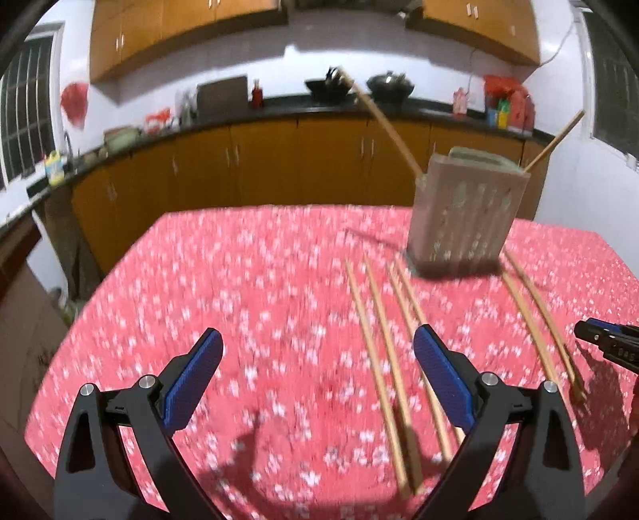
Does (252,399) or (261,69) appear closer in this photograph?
(252,399)

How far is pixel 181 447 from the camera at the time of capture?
0.416 feet

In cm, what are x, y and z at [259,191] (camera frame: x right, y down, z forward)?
(-35.7, -41.5, 142.1)

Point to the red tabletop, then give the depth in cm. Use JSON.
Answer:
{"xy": [239, 280], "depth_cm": 28.6}

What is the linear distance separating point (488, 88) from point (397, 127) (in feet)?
3.892

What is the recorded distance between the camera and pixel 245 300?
0.845 ft

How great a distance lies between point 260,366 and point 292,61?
1951 millimetres

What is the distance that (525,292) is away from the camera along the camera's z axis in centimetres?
24.4

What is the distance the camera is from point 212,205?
146.3 cm

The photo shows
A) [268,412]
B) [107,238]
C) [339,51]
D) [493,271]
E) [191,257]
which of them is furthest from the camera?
[339,51]

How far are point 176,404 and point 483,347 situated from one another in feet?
0.820

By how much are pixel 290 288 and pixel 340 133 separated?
1203 mm

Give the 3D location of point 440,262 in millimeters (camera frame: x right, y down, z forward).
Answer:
(144, 3, 267)

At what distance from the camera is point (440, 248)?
0.256 metres

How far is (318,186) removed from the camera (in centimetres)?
141.3

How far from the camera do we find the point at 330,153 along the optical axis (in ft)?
4.236

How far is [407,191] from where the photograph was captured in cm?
143.2

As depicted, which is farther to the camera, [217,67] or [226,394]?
[217,67]
